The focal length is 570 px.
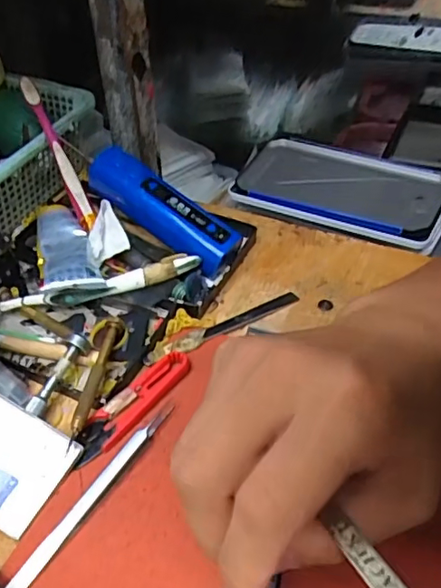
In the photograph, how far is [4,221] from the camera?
0.469m

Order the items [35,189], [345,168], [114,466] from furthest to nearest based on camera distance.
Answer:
[345,168]
[35,189]
[114,466]

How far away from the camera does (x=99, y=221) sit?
43.0cm

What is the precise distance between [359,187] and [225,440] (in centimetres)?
39.4

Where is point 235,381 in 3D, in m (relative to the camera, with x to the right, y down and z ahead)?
(0.005, 0.032, 0.206)

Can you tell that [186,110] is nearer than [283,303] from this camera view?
No

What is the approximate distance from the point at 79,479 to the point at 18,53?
77.2 cm

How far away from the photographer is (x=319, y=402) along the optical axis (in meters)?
0.182

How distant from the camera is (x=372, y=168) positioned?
1.802 ft

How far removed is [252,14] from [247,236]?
18.66 inches

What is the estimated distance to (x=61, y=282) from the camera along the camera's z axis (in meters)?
0.384

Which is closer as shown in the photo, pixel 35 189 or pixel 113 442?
pixel 113 442

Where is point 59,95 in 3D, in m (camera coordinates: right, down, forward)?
(-0.151, -0.184, 0.530)

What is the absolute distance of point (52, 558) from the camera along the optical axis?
0.933 feet

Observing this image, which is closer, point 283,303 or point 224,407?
point 224,407

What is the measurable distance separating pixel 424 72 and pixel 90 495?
0.614 metres

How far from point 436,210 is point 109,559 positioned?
0.379 metres

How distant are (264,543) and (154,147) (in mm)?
378

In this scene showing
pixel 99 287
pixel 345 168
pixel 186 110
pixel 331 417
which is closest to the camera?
pixel 331 417

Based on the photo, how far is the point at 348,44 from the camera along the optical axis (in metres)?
0.718

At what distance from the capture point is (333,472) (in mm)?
173

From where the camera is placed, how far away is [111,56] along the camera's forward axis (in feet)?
1.382

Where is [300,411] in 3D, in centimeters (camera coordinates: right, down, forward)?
(2.6, 3.9, 18.5)
